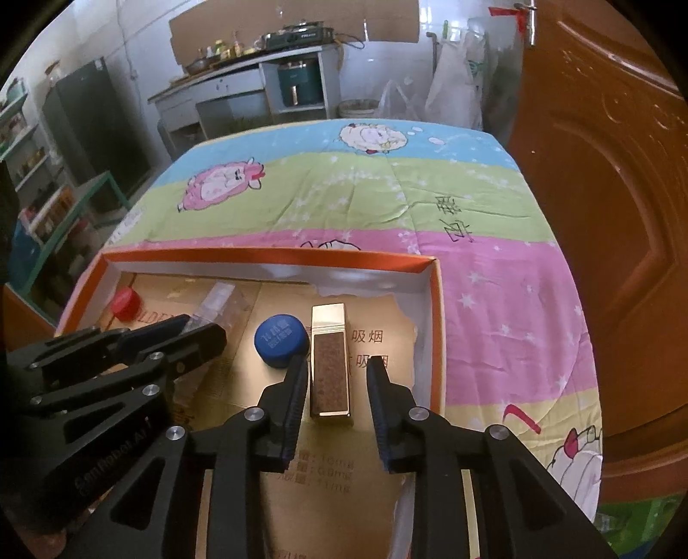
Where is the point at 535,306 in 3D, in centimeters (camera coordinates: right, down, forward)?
(13.6, 0.8, 14.7)

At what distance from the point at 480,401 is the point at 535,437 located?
45mm

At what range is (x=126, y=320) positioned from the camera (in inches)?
6.82

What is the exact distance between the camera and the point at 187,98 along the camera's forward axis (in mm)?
1091

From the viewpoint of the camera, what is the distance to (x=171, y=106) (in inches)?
44.39

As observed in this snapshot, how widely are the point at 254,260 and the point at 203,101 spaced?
67.66 inches

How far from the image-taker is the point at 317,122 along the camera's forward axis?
1.151 feet

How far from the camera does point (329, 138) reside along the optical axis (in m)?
0.30

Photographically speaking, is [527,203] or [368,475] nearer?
[368,475]

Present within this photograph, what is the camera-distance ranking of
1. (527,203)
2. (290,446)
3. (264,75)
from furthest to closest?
(264,75), (527,203), (290,446)

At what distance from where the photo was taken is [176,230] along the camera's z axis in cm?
23.6

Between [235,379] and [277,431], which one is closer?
[277,431]

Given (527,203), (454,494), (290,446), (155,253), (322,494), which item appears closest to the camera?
(454,494)

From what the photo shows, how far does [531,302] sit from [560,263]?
0.203 feet

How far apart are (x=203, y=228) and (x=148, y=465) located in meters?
0.23

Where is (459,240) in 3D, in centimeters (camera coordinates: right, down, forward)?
(9.2, -4.2, 18.6)

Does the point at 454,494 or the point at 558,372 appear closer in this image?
the point at 454,494

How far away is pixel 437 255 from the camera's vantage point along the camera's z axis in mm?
180

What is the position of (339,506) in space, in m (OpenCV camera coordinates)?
(0.000, 0.100, 0.096)

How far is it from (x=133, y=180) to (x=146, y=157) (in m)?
0.29

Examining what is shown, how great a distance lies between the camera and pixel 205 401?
5.16 inches

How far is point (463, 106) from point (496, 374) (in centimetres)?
116.5

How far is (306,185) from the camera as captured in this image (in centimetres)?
24.2
